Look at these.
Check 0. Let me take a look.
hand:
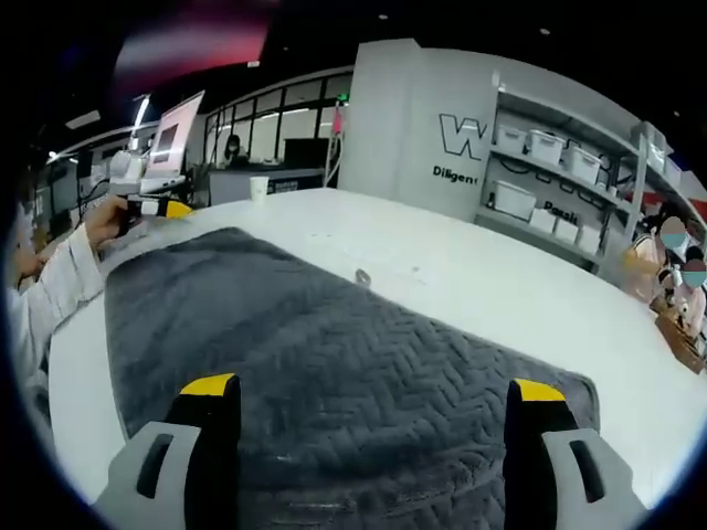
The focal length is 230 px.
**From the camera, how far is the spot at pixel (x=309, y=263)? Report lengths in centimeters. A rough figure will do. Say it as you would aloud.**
thirty-seven centimetres

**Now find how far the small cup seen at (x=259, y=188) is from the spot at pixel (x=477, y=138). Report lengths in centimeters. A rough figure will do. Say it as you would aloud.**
two hundred thirty-two centimetres

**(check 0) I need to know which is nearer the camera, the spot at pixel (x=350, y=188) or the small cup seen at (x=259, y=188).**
the small cup seen at (x=259, y=188)

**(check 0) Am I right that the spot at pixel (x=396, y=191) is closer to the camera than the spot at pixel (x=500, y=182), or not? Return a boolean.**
false

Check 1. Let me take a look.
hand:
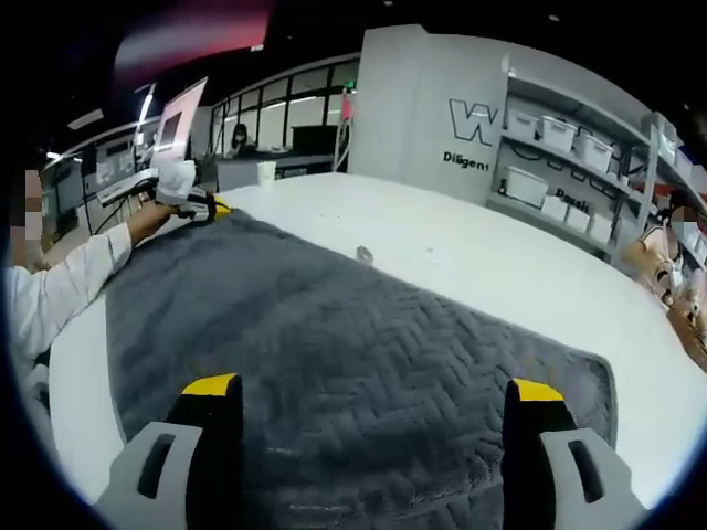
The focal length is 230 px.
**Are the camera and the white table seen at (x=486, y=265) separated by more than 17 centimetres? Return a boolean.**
true

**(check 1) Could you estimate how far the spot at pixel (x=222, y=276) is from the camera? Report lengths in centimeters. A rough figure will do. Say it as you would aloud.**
twenty-five centimetres

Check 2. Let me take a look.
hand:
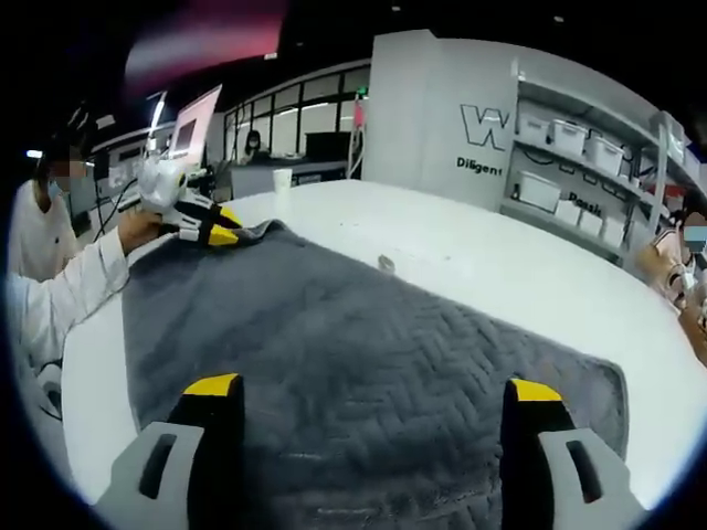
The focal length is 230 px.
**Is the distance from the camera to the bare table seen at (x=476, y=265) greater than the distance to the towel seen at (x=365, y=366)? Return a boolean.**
true

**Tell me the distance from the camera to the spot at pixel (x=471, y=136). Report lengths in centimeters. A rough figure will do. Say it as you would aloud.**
two hundred one centimetres

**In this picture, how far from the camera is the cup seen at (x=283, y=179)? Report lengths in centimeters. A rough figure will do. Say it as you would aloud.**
seventy-four centimetres

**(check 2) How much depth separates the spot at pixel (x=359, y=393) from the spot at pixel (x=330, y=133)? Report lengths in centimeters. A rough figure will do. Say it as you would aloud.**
three hundred six centimetres

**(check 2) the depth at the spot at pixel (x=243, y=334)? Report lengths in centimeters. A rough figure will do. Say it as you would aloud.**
twenty centimetres

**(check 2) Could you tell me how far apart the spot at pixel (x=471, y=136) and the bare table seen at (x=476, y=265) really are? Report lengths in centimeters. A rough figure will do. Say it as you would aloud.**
two hundred forty-one centimetres

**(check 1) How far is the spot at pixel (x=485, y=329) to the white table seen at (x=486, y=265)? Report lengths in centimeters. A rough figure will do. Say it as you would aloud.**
eighteen centimetres

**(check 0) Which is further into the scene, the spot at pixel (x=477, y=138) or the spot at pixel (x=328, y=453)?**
the spot at pixel (x=477, y=138)

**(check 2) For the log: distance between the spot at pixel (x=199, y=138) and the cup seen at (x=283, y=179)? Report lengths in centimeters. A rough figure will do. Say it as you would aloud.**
thirty-five centimetres

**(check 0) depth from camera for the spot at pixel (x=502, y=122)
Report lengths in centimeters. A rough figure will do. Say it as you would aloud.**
one hundred seventy-three centimetres

